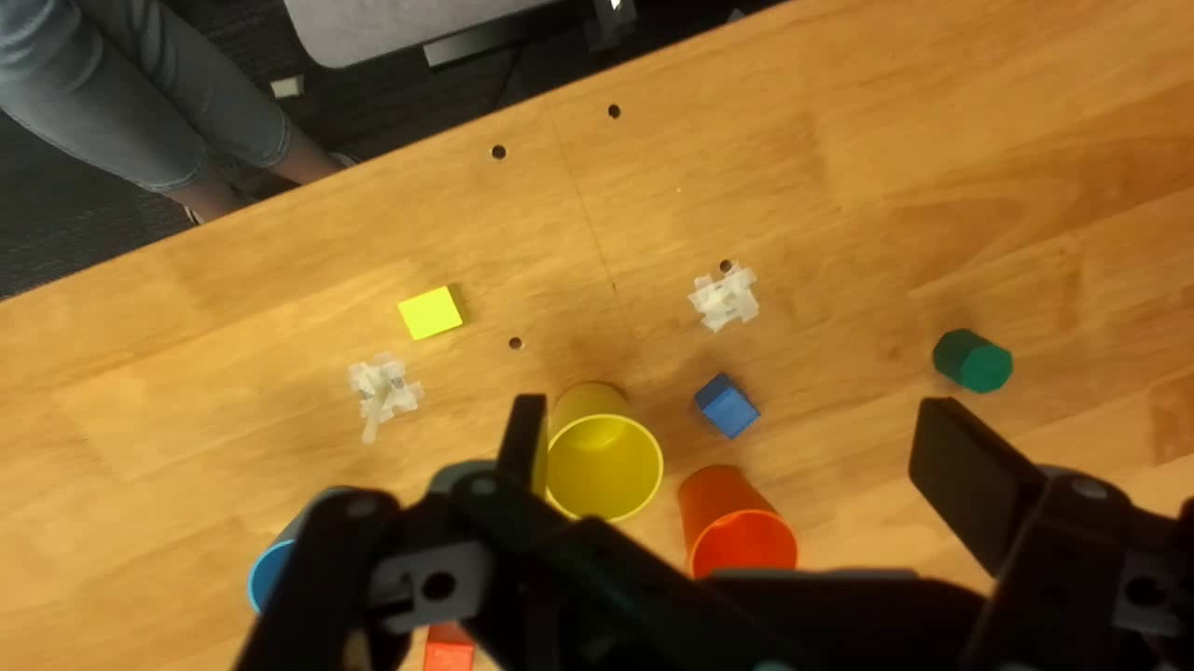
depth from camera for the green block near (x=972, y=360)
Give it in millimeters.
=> Looks like 483 mm.
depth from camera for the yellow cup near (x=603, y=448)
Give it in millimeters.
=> Looks like 512 mm.
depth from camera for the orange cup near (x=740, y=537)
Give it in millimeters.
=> Looks like 533 mm.
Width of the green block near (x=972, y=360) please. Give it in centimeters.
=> Something like 3.7 cm.
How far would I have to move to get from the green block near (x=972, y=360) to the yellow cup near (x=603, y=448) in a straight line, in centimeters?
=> That's roughly 27.1 cm.
